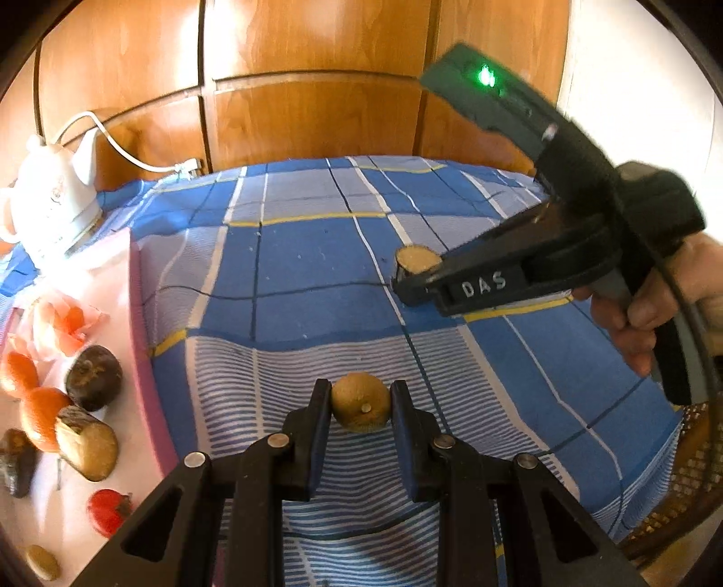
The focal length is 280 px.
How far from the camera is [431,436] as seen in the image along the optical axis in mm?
81

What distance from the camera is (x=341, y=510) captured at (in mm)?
94

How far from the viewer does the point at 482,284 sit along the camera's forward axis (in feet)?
0.306

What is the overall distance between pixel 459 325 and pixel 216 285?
17.8 centimetres

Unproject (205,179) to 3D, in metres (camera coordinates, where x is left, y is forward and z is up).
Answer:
(0.238, 0.346, 0.212)

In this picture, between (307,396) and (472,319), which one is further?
(472,319)

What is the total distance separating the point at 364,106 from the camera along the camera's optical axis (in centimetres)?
38.3

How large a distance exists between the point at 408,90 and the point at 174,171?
44.1 cm

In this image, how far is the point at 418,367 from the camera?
0.156m

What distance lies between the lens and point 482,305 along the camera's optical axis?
9.8 cm

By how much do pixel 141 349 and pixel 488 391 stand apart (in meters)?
0.201

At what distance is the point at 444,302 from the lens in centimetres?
11.2

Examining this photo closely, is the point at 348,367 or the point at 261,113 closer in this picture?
the point at 348,367

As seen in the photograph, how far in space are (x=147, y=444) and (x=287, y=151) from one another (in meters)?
0.472

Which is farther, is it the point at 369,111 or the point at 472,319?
the point at 369,111

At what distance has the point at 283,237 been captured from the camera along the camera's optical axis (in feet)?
0.788

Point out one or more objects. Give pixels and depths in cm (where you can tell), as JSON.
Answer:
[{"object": "blue checked cloth", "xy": [294, 270], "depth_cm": 20.8}, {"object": "red fruit", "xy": [105, 510]}, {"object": "small round brown fruit", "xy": [356, 398], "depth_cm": 10.7}, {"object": "white kettle", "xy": [54, 198]}]

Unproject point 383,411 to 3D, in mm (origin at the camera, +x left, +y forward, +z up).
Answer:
(-10, 108, -39)
